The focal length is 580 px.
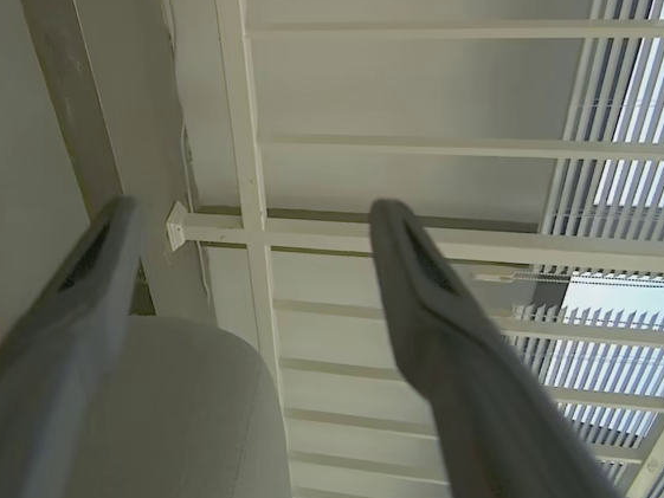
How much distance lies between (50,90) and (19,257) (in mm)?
235

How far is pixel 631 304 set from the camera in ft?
3.932

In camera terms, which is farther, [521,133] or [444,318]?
[521,133]

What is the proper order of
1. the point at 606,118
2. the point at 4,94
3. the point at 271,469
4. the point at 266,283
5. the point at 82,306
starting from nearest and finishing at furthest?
the point at 82,306 < the point at 4,94 < the point at 271,469 < the point at 606,118 < the point at 266,283

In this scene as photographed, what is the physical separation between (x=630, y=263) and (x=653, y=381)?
1.181 feet

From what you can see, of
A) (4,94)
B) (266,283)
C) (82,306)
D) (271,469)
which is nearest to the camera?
(82,306)

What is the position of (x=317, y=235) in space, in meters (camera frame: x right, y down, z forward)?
(-0.028, -0.025, 1.060)

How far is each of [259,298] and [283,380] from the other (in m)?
0.290

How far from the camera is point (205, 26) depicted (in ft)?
3.318

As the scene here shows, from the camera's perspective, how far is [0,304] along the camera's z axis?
2.224 feet

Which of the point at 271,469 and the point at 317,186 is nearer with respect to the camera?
the point at 271,469

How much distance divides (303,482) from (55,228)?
3.609ft

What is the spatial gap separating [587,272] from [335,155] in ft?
1.688

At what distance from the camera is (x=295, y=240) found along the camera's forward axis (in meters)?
1.073

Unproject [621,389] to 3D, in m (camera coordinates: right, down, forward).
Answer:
(0.579, 0.281, 1.309)

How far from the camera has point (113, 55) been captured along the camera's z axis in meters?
0.773

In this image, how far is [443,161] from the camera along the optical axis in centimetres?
119.0

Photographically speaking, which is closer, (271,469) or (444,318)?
(444,318)

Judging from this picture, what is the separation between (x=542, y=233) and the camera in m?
1.112

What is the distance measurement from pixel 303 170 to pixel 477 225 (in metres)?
0.373

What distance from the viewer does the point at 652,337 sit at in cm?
118.9

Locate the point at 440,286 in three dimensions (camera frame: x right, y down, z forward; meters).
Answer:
(0.015, 0.005, 0.088)

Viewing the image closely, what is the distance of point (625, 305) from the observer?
3.945ft
